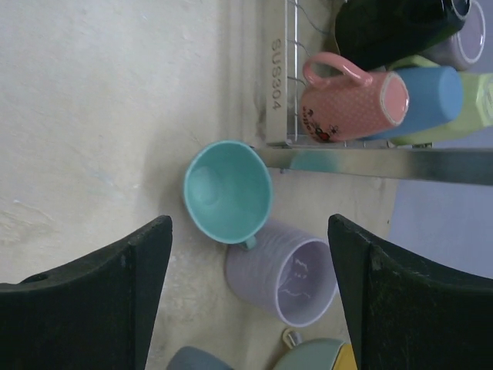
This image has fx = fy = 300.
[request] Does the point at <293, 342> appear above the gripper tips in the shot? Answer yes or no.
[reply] No
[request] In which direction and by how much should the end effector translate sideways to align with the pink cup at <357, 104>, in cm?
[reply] 9.6 centimeters right
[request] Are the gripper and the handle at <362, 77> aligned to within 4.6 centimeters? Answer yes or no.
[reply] No
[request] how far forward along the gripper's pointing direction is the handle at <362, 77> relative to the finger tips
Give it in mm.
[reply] Approx. 160 millimeters
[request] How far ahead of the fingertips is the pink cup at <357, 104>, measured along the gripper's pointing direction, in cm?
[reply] Approx. 14.6 centimeters
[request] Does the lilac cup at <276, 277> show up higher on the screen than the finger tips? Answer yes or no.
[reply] No
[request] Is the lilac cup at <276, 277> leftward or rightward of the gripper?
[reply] Right
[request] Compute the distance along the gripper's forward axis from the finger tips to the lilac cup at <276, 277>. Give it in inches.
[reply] Approx. 1.2 inches
